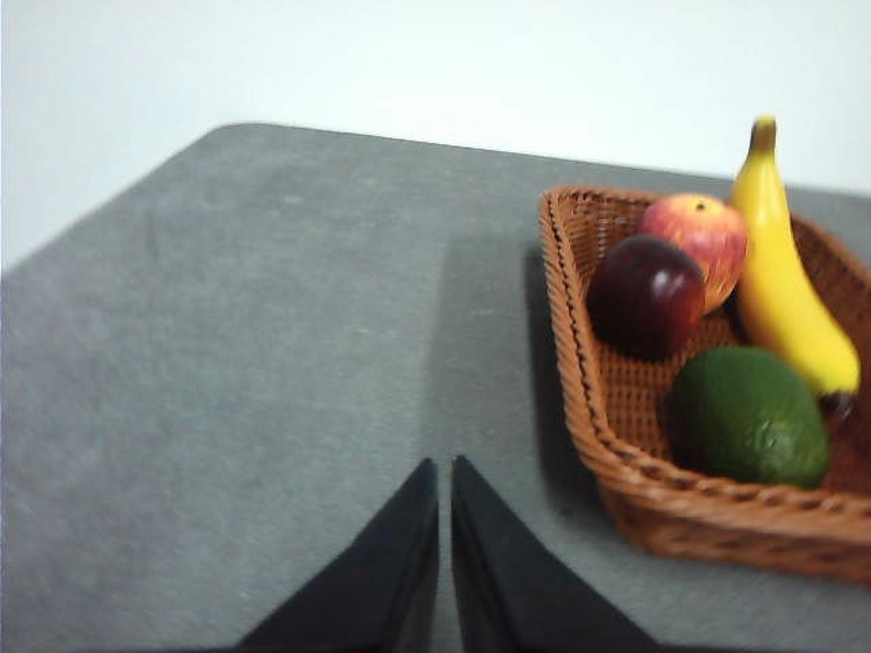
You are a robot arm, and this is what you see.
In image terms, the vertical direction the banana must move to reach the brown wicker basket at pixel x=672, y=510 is down.
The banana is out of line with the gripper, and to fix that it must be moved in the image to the left.
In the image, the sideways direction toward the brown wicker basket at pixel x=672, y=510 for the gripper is right.
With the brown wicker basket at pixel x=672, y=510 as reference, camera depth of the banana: farther.
